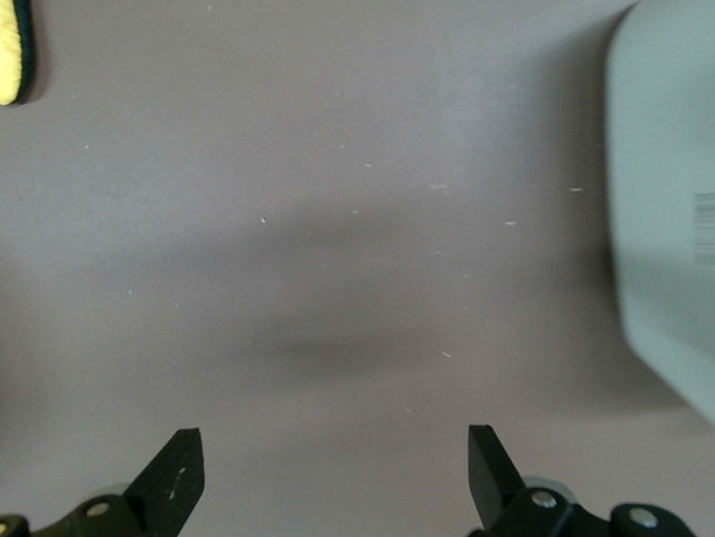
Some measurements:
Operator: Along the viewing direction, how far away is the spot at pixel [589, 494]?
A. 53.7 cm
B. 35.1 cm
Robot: B. 35.1 cm
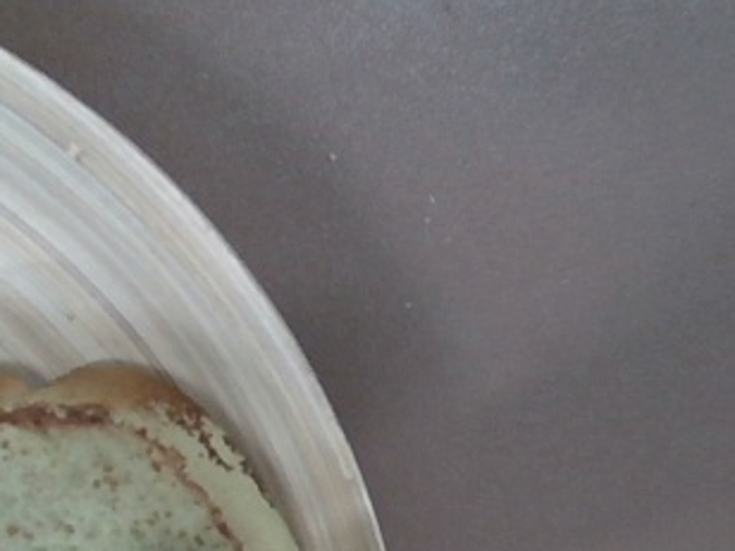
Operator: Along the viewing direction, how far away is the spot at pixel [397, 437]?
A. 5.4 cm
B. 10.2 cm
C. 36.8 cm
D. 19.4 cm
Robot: D. 19.4 cm
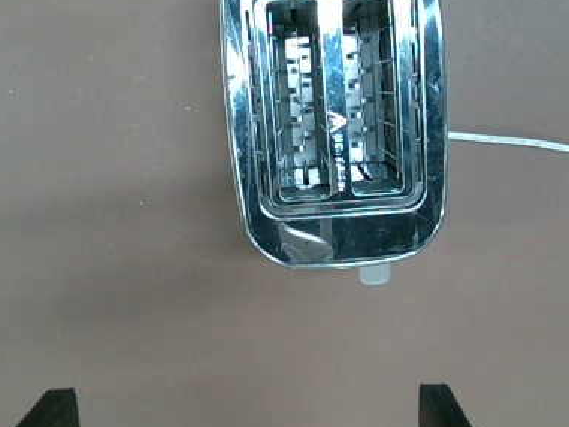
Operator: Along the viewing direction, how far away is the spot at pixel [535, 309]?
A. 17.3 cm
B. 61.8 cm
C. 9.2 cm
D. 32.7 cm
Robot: B. 61.8 cm
